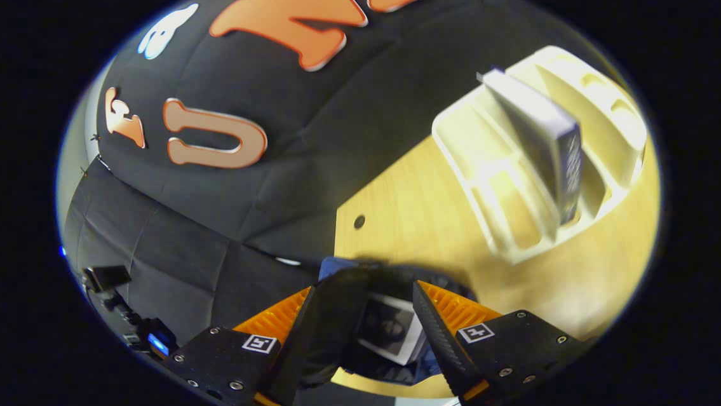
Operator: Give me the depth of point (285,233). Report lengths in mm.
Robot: 724 millimetres.
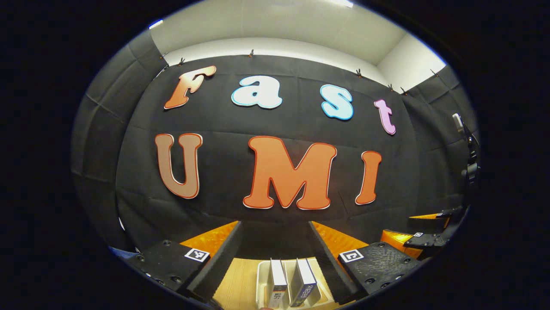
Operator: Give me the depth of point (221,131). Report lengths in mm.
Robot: 554 millimetres.
